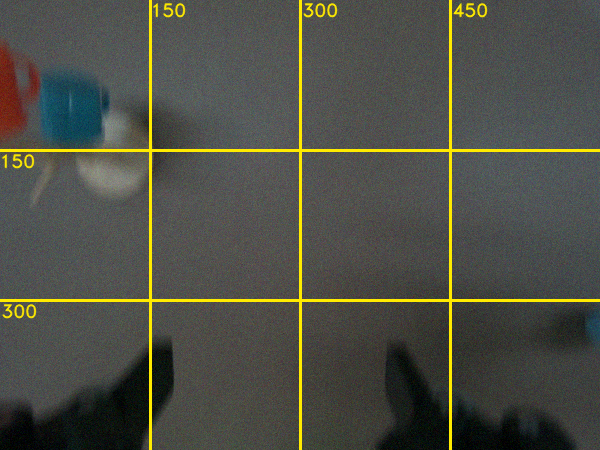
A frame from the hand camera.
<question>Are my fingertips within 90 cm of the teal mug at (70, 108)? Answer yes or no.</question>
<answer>yes</answer>
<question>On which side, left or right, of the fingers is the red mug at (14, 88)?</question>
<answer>left</answer>
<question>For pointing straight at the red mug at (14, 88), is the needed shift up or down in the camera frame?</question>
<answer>up</answer>
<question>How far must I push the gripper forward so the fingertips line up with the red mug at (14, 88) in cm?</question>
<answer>19.4 cm</answer>
